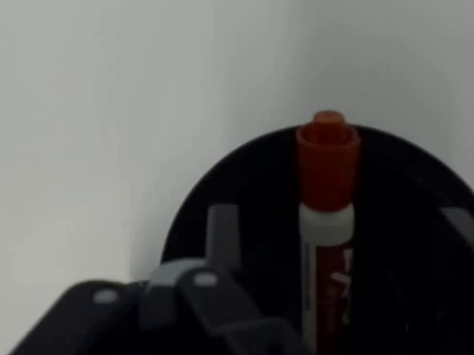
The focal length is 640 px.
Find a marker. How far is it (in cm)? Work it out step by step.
Pixel: (327, 136)
Endpoints: (301, 240), (352, 238)
Span in pixels = √((352 − 301)² + (240 − 238)²) = 51 px
Physical span ≈ 1.4 cm
Distance = focal length × physical span / span in pixels = 640 × 1.4 / 51 = 17.6 cm
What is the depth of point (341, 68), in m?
0.308
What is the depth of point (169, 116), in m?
0.304
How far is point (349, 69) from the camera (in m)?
0.307
